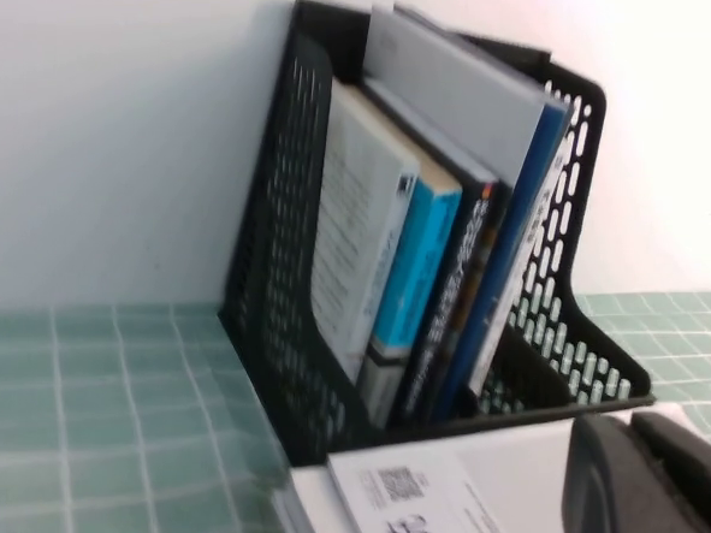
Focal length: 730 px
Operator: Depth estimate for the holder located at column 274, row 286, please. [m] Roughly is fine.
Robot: 0.56 metres
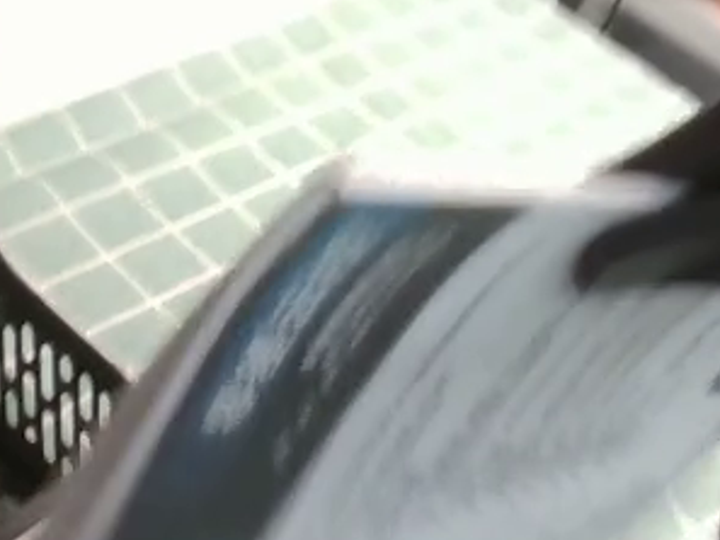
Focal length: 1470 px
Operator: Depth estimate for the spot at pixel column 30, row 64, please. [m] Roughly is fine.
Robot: 0.82 metres
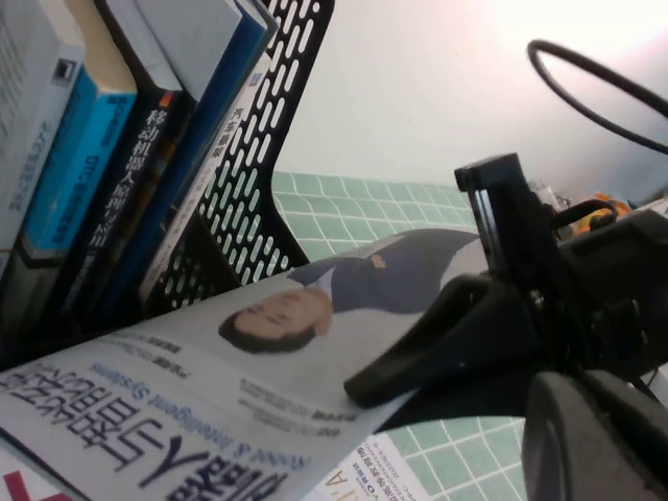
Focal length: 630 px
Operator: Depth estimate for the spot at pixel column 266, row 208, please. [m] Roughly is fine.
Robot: 0.55 metres
